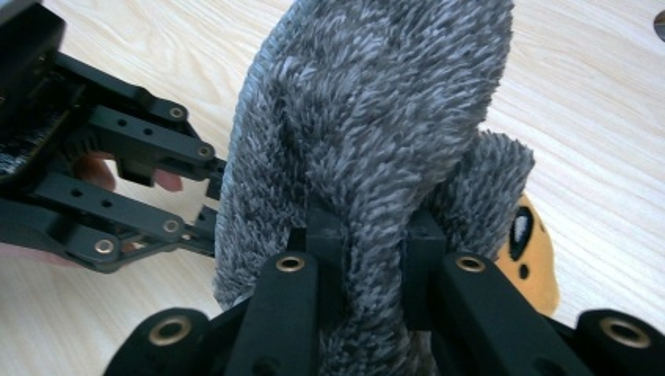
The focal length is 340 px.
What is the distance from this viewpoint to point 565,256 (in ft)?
0.67

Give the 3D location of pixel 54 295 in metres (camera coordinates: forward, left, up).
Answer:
(0.228, 0.187, -0.073)

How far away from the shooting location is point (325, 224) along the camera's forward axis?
3.12 inches

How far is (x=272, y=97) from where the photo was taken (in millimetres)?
85

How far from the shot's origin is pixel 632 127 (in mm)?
235

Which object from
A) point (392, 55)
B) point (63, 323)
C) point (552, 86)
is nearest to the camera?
point (392, 55)

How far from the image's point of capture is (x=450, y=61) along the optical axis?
0.07m

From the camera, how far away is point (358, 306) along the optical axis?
0.08m

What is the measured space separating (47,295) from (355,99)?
265 millimetres

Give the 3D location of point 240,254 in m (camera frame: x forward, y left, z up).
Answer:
(0.099, 0.026, -0.019)

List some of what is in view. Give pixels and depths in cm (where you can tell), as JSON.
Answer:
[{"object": "cloth", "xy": [369, 118], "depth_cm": 7.8}, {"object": "toy", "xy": [537, 259]}]

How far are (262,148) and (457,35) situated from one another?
5.3 centimetres

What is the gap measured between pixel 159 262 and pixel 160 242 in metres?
0.11

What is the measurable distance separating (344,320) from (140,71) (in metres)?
0.32

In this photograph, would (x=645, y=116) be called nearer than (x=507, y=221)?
No

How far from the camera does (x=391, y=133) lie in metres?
0.08

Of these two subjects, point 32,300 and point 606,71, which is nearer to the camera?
point 32,300

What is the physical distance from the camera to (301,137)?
85 mm
